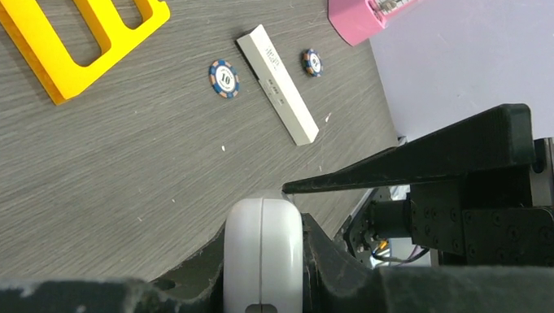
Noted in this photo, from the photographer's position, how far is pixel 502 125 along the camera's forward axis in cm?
12.2

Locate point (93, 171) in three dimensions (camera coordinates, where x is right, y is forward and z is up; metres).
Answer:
(-0.130, 0.249, -0.011)

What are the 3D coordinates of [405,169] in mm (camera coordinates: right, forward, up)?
(58, 157, -6)

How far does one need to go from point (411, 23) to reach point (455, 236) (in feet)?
2.179

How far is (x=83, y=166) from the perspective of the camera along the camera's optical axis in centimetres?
24.4

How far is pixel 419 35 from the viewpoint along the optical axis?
72.3cm

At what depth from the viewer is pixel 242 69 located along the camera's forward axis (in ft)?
1.304

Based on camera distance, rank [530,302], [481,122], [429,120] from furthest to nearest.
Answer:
[429,120] > [481,122] > [530,302]

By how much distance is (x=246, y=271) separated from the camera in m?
0.069

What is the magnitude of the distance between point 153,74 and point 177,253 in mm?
154

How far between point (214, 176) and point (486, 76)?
24.28 inches

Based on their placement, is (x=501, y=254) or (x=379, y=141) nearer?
(x=501, y=254)

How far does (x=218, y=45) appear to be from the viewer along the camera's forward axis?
0.374 meters

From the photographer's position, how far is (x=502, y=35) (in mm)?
656

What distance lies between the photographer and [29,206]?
21.5 cm

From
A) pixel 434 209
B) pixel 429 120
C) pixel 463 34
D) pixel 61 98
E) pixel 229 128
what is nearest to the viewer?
pixel 434 209

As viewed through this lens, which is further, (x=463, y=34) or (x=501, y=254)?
(x=463, y=34)

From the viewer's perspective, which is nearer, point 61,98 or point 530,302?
point 530,302

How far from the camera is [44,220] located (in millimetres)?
220

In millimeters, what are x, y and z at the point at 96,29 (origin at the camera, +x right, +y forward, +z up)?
(-133, 262, 93)

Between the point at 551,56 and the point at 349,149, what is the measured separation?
1.362ft

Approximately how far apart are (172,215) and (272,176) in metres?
0.145

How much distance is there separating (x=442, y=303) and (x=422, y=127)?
2.680 feet
